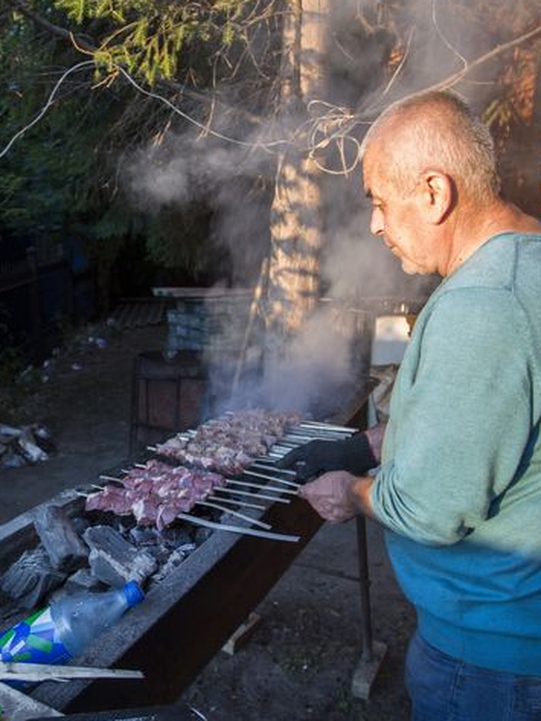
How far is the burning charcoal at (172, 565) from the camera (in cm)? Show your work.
Opposite edges: (191, 542), (150, 584)
Real size ≈ 21.3 cm
Size in the image = sqrt((191 - 150)^2 + (584 - 542)^2) = 59 px
Focal length ≈ 650 px
Depth = focal length * real size / size in the image = 650 * 21.3 / 59 = 234.7 cm
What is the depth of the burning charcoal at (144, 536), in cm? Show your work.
Opposite edges: (128, 536), (163, 536)
Real size ≈ 14.1 cm
Size in the image = 163 - 128 = 35 px
Depth = focal length * real size / size in the image = 650 * 14.1 / 35 = 261.9 cm
